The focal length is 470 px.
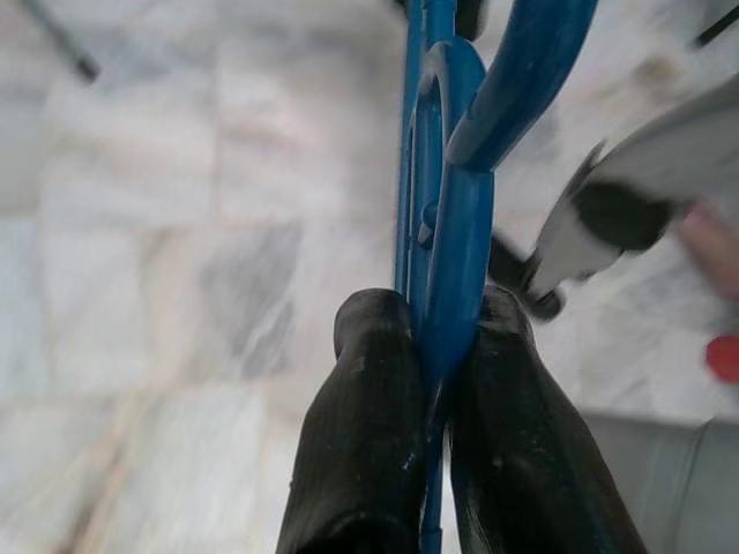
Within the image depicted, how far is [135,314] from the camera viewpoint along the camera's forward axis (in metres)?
0.703

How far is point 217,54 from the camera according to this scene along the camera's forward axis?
809mm

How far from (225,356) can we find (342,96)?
1.580ft

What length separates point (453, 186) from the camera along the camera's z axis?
0.067 meters

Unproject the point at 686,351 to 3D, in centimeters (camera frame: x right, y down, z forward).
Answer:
(54.3, 12.6, 82.1)

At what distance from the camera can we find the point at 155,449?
675mm

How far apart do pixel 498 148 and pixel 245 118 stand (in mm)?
810

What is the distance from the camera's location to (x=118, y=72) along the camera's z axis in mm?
796

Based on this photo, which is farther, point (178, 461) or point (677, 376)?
point (677, 376)

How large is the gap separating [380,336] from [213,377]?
27.04 inches

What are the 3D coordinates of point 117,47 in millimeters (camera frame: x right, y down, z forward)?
(-453, -405, 803)

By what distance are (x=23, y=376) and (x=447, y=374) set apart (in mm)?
809

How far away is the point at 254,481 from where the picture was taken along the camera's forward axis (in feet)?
2.236

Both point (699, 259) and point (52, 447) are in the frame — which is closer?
point (52, 447)

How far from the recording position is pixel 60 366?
0.681m

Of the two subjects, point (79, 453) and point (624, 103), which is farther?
point (624, 103)

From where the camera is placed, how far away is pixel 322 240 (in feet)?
2.470

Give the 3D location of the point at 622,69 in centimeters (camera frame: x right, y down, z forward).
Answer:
(45.7, -39.2, 86.5)

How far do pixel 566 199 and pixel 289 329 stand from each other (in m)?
0.441

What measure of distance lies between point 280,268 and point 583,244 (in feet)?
1.467

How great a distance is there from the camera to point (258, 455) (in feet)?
2.257
